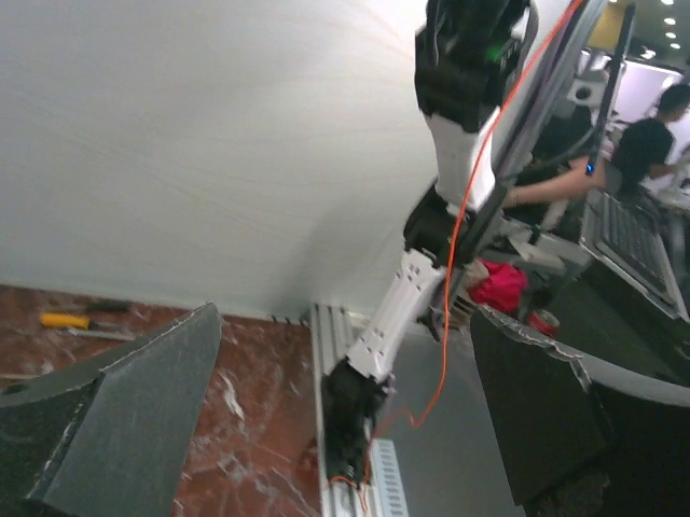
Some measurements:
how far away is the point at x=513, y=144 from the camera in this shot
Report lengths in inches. 30
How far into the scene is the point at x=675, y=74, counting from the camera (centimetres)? 314
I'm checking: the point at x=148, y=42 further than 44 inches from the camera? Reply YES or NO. NO
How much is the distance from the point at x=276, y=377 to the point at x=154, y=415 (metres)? 0.68
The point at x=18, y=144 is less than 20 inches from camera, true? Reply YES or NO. NO
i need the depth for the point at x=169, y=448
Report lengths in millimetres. 107
